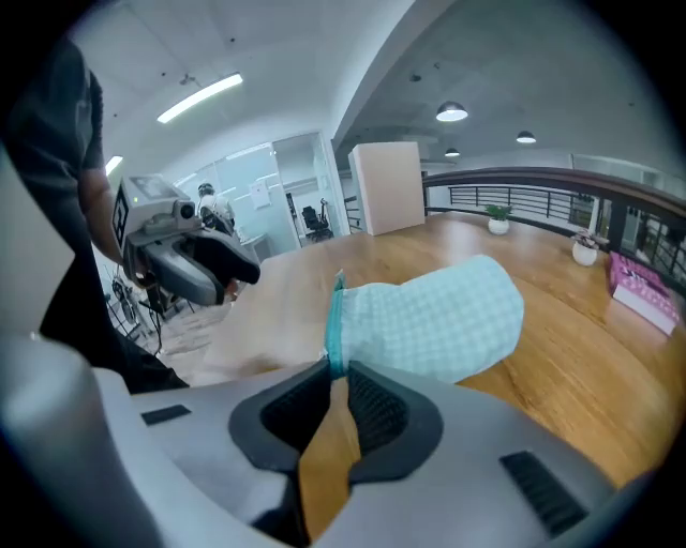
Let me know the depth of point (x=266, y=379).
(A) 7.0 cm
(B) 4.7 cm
A
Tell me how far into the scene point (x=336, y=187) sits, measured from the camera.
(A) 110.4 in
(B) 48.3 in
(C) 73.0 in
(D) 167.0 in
A
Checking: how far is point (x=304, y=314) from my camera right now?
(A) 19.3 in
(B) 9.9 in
B
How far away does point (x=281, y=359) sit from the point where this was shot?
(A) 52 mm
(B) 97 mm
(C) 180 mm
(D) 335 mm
C
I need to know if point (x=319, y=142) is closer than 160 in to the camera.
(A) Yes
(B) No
A
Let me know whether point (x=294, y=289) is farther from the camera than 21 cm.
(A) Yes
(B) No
A
